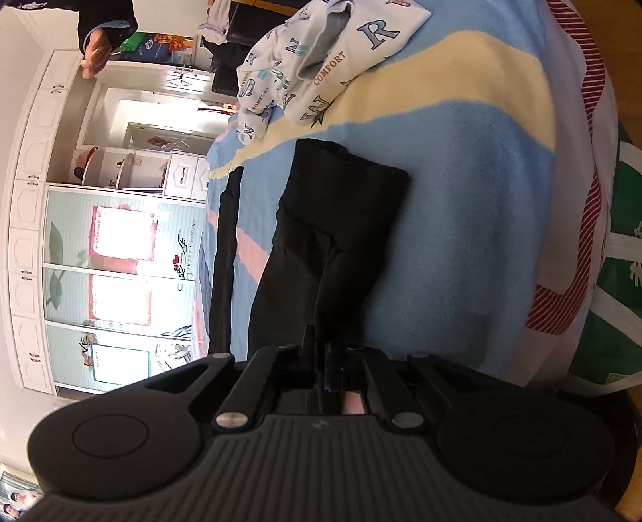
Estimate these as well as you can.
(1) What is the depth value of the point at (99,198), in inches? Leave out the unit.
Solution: 79.3
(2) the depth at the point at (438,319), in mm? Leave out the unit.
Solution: 123
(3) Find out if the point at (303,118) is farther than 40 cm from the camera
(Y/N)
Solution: N
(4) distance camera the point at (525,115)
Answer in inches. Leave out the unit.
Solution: 4.2
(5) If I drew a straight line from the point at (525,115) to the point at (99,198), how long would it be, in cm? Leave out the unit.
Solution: 281.8
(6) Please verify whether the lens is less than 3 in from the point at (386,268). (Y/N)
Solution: N
